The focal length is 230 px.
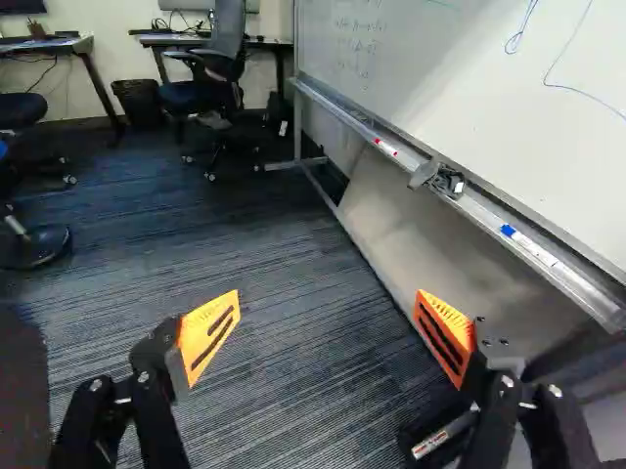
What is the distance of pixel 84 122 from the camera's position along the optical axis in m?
2.251

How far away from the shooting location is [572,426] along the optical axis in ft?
0.273

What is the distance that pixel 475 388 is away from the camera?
0.111 metres

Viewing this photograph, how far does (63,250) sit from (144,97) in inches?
70.34

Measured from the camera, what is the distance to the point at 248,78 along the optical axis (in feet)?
8.244

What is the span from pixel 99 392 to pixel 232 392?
896 millimetres

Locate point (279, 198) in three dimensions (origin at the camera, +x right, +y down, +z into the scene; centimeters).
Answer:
(-30.1, -31.9, 166.3)

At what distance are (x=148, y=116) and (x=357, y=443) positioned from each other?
3.034 m

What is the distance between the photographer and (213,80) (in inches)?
67.74

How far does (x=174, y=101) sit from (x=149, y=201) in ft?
2.149

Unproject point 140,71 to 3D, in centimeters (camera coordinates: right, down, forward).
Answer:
(-172.7, -164.0, 217.0)

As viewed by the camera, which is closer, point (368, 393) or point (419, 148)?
point (419, 148)

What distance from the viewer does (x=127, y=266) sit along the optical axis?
1156mm

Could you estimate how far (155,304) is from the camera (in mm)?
1029

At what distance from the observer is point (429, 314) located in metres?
0.155

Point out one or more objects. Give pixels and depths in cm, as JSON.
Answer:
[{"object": "desk", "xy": [155, 40], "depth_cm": 169.1}, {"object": "waste bin", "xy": [139, 101], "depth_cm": 213.8}, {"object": "ledge", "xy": [488, 216], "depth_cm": 56.1}, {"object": "office chair", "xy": [227, 44], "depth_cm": 145.8}, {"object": "blue-capped marker", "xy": [530, 246], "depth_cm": 49.2}, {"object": "whiteboard", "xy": [488, 78], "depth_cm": 50.0}]

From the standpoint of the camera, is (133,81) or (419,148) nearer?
(419,148)

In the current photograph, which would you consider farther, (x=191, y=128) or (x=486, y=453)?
(x=191, y=128)
